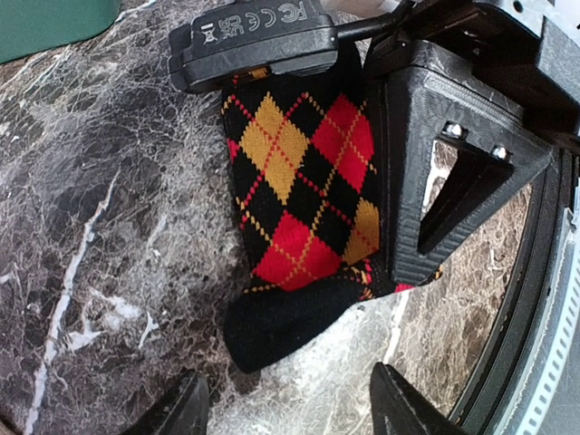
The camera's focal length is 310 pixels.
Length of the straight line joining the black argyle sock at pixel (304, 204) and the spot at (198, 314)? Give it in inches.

about 2.8 inches

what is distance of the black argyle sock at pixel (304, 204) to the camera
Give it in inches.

about 5.8 inches

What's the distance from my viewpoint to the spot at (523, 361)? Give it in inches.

about 6.8 inches

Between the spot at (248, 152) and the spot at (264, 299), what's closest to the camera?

the spot at (264, 299)

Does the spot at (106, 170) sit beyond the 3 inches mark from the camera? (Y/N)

Y

